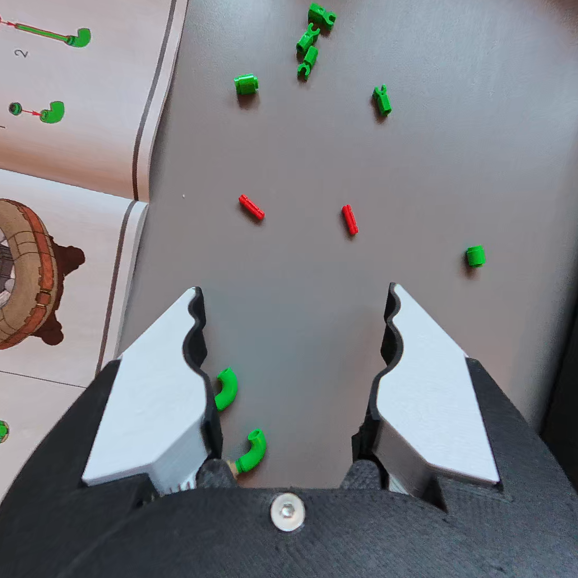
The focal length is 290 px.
The lone clip at (382, 100) appears at a camera distance of 6.2 in.
The estimated depth of the point at (517, 85) from the camera is 6.5 in.
The estimated depth of the grey counter at (325, 160) from the camera is 6.3 in.
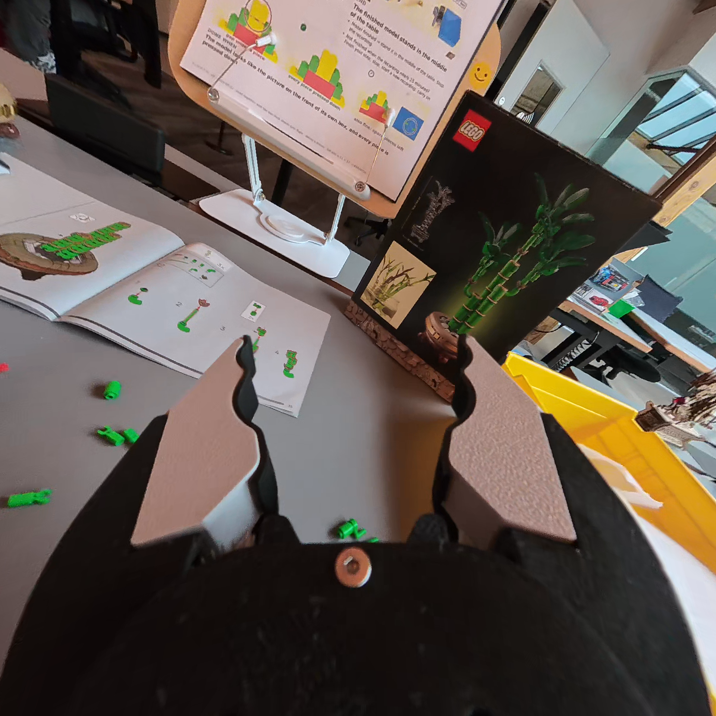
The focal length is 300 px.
The point at (640, 3) appears at a camera distance of 112.6 in.
The estimated depth of the table at (348, 445) from the camera is 10.5 in.
The estimated depth of the point at (690, 305) from the camera is 152.2 in.
